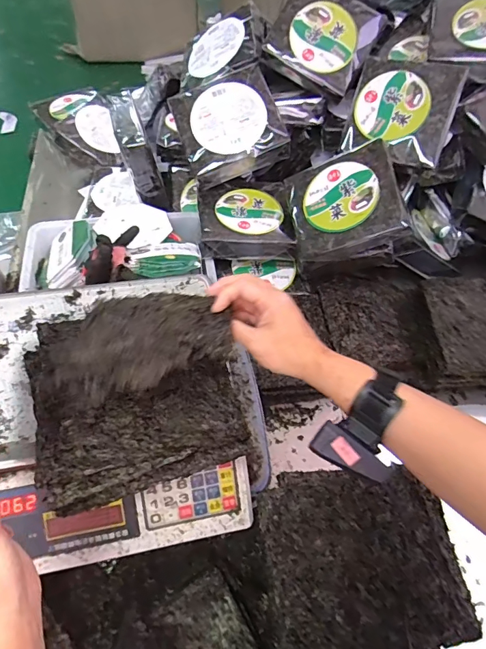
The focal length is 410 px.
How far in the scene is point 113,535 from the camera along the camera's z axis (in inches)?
18.37

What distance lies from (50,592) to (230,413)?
386 millimetres

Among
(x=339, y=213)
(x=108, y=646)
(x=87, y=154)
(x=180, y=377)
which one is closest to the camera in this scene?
(x=180, y=377)

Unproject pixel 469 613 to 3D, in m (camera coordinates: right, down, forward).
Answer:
(0.241, 0.307, 0.439)

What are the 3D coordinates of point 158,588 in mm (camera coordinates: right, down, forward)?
(-124, 385, 603)

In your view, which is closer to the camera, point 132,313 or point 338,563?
point 132,313

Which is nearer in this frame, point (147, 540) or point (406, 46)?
point (147, 540)

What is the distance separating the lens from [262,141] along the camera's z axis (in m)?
0.840

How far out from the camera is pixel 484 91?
844 millimetres

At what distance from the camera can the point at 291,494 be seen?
19.59 inches

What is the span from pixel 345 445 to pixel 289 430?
16.30 inches

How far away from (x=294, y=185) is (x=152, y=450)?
0.627 meters

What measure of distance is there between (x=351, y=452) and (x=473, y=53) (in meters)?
0.841

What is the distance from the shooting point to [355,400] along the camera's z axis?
1.206 ft

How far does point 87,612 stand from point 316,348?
499 millimetres

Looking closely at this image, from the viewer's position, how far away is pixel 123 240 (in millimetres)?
762

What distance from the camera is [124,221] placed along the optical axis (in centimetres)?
88.3

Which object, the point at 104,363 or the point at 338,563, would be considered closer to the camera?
the point at 104,363

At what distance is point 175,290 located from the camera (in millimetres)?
569

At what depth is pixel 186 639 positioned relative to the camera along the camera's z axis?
0.523m

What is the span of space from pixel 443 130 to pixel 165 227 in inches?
22.98

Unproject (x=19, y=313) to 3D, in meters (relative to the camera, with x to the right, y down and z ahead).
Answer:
(-0.287, -0.014, 0.530)

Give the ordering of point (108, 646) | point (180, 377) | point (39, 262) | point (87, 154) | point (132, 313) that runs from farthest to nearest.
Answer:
point (87, 154) > point (39, 262) > point (108, 646) > point (180, 377) > point (132, 313)
